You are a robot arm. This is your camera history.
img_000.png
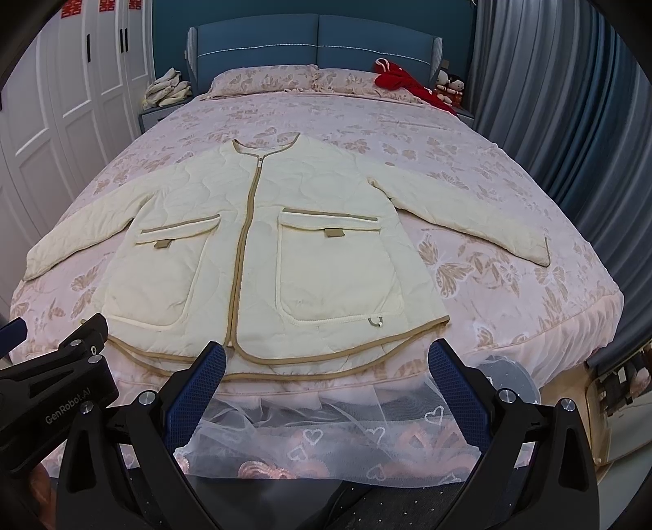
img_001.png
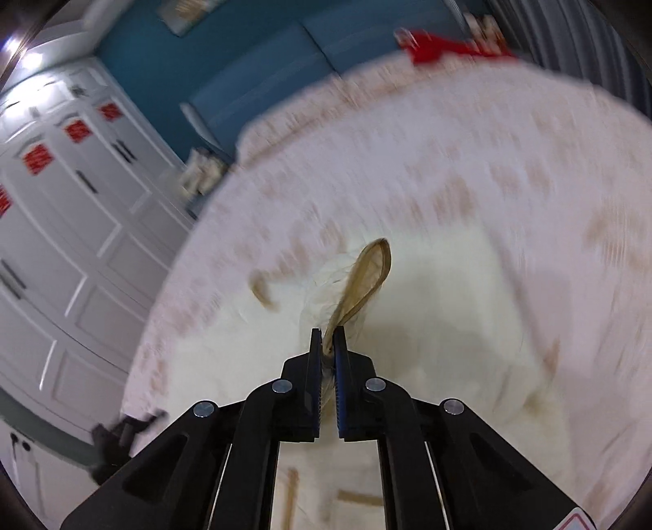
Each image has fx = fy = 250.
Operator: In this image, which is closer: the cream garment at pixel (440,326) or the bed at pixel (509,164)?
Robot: the cream garment
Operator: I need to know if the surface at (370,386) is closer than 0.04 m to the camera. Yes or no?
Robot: no
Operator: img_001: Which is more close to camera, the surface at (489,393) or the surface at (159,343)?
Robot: the surface at (489,393)
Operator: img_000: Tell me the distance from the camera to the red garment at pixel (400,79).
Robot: ~1.212 m
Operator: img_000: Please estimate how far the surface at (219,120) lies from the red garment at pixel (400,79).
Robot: ~1.152 m
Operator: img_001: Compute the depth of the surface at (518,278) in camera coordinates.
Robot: ~0.222 m
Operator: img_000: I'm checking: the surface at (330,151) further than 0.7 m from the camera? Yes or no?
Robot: no
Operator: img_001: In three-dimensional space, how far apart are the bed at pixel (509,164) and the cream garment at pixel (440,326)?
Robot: ~0.328 m
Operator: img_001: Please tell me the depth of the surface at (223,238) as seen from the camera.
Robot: ~0.716 m
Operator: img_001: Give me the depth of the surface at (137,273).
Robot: ~1.183 m
